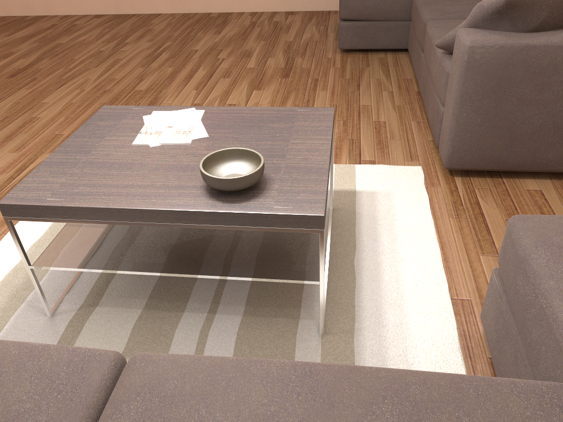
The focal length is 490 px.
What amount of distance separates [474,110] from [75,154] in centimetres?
189

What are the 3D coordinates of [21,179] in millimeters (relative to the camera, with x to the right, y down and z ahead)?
(-1560, -190, 2929)

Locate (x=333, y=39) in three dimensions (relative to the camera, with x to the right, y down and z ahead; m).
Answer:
(0.54, -1.79, 5.10)

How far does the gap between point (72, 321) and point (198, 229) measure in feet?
2.02

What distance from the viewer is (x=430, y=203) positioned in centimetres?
253

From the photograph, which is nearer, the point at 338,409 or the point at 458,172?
the point at 338,409

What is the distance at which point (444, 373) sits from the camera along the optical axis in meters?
1.04

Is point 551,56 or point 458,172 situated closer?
point 551,56

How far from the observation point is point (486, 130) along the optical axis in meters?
2.52

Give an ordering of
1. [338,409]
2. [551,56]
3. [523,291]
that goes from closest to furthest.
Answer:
[338,409], [523,291], [551,56]

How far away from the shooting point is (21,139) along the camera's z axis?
3400 mm

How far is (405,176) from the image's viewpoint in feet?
8.99

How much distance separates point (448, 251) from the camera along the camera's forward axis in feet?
7.23

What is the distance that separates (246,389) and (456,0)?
3687 millimetres

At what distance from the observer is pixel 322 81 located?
4.10 metres

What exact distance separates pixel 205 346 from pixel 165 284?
0.41 meters

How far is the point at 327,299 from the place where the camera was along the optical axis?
6.50 feet

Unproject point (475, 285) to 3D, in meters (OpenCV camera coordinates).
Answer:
(0.80, 0.31, 2.02)

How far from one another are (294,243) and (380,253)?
1.74ft

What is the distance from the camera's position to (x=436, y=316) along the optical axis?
1.88m

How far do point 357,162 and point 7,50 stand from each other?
14.5 feet

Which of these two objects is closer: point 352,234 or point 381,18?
point 352,234

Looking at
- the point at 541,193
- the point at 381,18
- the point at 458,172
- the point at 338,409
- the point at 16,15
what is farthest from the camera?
the point at 16,15
